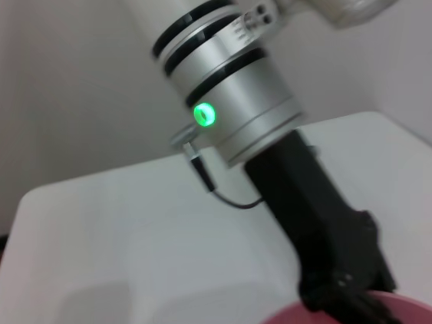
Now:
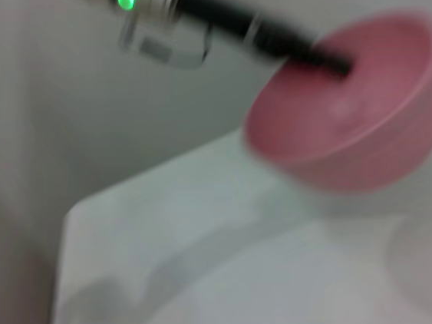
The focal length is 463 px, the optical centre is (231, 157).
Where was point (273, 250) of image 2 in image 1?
[248, 291]
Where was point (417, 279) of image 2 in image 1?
out of view
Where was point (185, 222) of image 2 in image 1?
[161, 232]
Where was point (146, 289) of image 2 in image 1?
[109, 301]
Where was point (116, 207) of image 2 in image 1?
[91, 195]
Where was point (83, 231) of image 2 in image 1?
[52, 214]
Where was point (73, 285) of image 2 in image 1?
[32, 275]
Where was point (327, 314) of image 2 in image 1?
out of view
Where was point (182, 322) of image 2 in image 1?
out of view
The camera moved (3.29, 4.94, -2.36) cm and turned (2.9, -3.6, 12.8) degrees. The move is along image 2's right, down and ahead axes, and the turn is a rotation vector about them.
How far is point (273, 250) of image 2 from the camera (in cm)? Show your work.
In image 1: (248, 291)
Lens distortion: small
Without the rotation = (248, 291) rotated by (-2.9, 3.6, -12.8) degrees = (310, 307)
Shift in y = 307 − 250 = 57 px
Pixels from centre = 307 − 157 = 150 px
Depth = (focal length × move down − pixels from centre × move ahead) ÷ shift = (463 × 4.94 − 150 × (-2.36)) ÷ 57 = (2287.22 − (-354)) ÷ 57 = 2641.22 ÷ 57 = 46.3 cm
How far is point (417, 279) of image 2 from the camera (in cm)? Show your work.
In image 1: out of view, so can't triangulate
Depth by eye ≈ 37.2 cm
